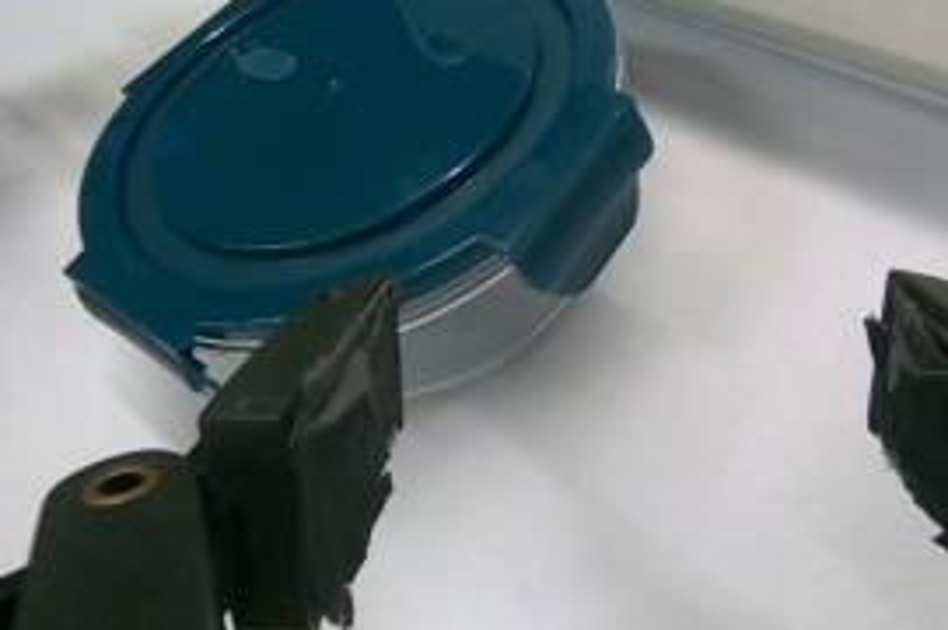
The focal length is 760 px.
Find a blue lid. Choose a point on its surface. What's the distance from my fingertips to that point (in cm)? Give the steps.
Where the fingertips would meet: pixel (632, 338), depth: about 11.2 cm
Blue lid: pixel (386, 124), depth: about 18.6 cm
Ahead = object depth - fingertip depth = 18.6 - 11.2 = 7.4 cm
Right of the fingertips: about -5.4 cm
Down from the fingertips: about -4.7 cm
Total distance = sqrt(ahead^2 + right^2 + down^2) = sqrt(7.4^2 + (-5.4)^2 + (-4.7)^2) = 10.3 cm
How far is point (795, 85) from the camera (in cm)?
26.0
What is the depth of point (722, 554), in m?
0.177
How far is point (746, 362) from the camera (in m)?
0.205
